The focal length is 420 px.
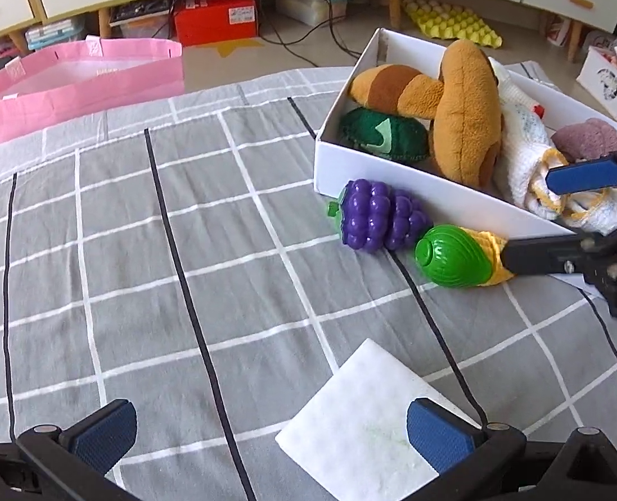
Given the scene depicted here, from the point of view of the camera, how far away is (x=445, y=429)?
0.337 feet

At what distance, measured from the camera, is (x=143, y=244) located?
0.895 feet

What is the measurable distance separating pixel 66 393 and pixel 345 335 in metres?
0.17

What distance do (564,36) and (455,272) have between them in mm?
1611

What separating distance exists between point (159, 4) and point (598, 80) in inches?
52.68

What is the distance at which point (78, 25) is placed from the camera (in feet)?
3.00

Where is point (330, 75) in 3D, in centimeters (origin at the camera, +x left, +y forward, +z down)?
(-2.6, 41.0, -18.4)

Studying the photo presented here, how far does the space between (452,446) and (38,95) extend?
1.491 ft

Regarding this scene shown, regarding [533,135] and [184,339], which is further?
[533,135]

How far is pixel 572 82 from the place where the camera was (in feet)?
3.67

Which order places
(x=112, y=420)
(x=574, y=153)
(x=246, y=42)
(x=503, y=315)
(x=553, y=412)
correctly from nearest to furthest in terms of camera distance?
(x=112, y=420)
(x=553, y=412)
(x=503, y=315)
(x=574, y=153)
(x=246, y=42)

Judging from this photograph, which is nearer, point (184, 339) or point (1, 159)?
point (184, 339)

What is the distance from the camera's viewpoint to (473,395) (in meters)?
0.22

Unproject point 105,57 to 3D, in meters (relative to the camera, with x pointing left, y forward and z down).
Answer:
(0.245, 0.441, -0.253)

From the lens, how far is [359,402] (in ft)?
0.55

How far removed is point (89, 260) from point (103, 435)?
0.20 metres

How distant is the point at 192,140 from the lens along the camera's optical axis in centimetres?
33.7

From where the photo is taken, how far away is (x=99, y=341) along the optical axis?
228 millimetres

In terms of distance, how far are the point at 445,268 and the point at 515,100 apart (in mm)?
202

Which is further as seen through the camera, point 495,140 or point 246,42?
point 246,42

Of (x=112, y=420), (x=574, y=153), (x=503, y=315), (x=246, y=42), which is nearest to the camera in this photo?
(x=112, y=420)

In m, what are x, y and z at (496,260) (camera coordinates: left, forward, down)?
(-0.118, 0.243, 0.004)

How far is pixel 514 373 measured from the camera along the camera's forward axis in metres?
0.23
